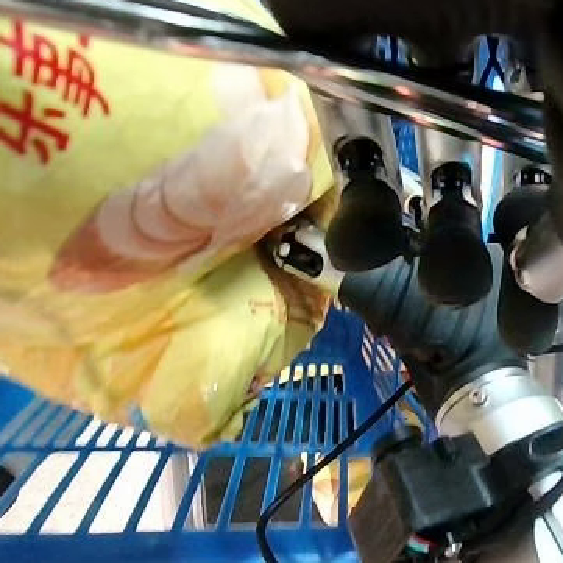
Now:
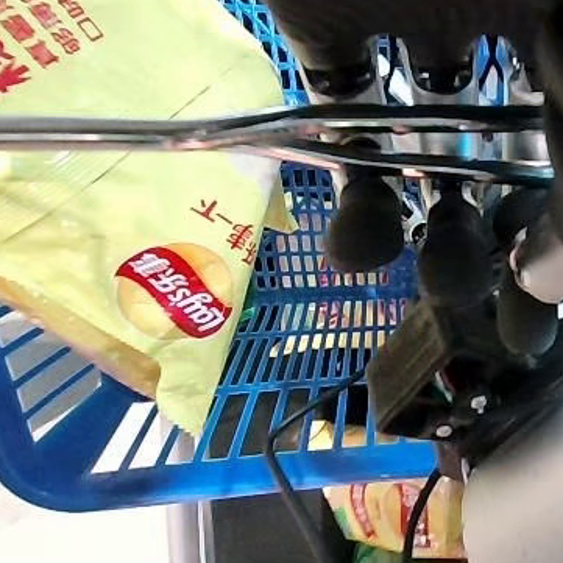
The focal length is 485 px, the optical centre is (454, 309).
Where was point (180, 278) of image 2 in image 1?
moved
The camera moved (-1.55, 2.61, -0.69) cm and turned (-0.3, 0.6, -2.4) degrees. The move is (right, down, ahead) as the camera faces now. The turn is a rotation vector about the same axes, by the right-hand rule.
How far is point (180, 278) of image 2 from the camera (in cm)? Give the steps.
Same point in image 1: it moved, so can't triangulate
Depth by eye ≈ 21.3 cm
